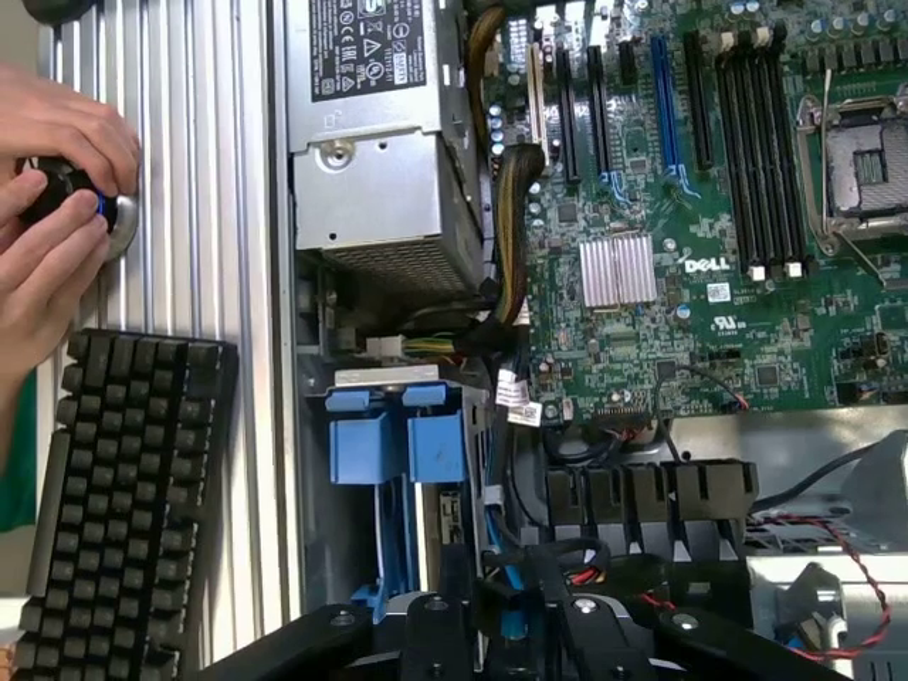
Getting the grey power-supply box at pixel <383, 142> to the black keyboard at pixel <131, 502> means moving it which way on screen, right or left?
(A) left (B) right
Answer:
(A)
Looking from the grey power-supply box at pixel <383, 142> in the image, is the black keyboard at pixel <131, 502> up or down?
(A) down (B) up
Answer:
(A)
From the camera's view, to reach the green motherboard at pixel <685, 247>, which way must the grey power-supply box at pixel <383, 142> travel horizontally?
(A) right (B) left
Answer:
(A)
On the image's horizontal axis, does the square finned silver heatsink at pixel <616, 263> fall left or right of the grey power-supply box at pixel <383, 142>?
(A) right (B) left
Answer:
(A)
To reach the green motherboard at pixel <685, 247>, which is stationary, would the grey power-supply box at pixel <383, 142> move closer to the camera or farther from the camera?
(A) farther (B) closer
Answer:
(A)
Measured from the square finned silver heatsink, is the black keyboard at pixel <131, 502> up or down in the camera frame?
(A) down (B) up
Answer:
(A)
The square finned silver heatsink is the goal; which way does the grey power-supply box at pixel <383, 142> move relative to the camera: farther or closer?
(A) closer (B) farther
Answer:
(B)
In the image, should the black keyboard at pixel <131, 502> move up or down to reach the green motherboard at pixel <685, 247>?
(A) up (B) down
Answer:
(A)
